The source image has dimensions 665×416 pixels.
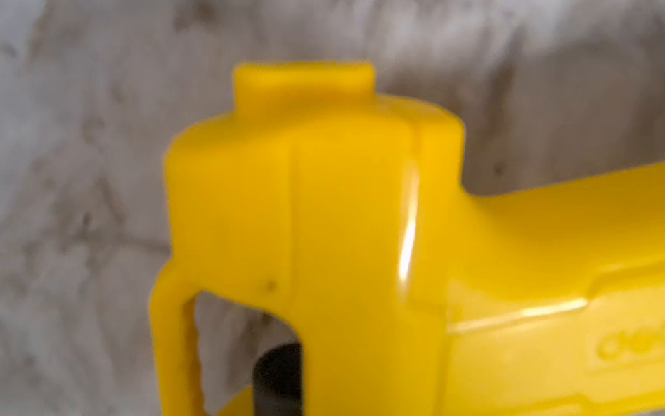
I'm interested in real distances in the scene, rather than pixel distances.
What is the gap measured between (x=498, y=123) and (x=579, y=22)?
1.9 centimetres

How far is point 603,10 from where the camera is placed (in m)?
0.08

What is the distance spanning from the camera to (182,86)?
0.08m

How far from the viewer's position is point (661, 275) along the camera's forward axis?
0.06 metres

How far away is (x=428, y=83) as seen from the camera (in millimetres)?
83

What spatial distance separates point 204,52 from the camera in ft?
0.25

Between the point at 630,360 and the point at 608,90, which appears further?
the point at 608,90

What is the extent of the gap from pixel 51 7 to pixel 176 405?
0.06 m

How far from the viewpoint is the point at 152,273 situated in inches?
3.53

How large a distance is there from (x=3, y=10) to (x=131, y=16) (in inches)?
0.76

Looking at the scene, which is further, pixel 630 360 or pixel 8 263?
pixel 8 263

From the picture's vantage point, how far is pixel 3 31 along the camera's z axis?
0.07 metres

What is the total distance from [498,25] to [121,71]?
0.204 ft

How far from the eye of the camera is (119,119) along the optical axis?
79 mm

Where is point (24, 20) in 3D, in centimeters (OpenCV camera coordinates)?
(-4.8, -2.7, 7.2)

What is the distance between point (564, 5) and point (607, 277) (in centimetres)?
4.4

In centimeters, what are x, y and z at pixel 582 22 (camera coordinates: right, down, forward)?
(4.1, -2.9, 8.2)

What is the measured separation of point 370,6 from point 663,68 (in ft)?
0.17

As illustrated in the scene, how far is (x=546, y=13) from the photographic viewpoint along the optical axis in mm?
81

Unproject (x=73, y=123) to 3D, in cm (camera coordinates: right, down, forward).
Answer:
(-4.4, -1.3, 7.8)
